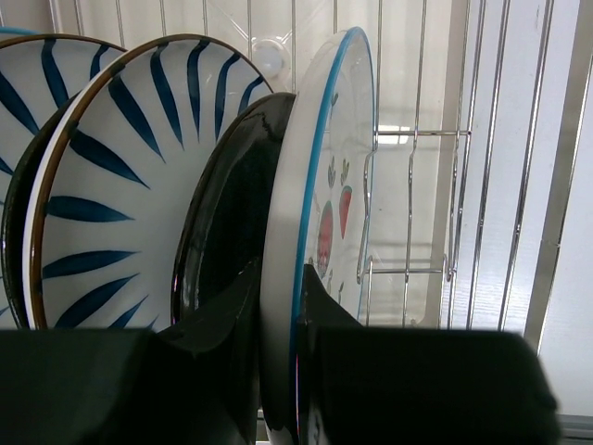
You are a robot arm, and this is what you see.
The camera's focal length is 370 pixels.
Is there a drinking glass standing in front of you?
No, there is no drinking glass in view.

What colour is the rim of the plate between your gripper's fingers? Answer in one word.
Blue

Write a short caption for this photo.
Gripper at plates in a rack

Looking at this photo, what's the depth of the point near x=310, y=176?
0.100m

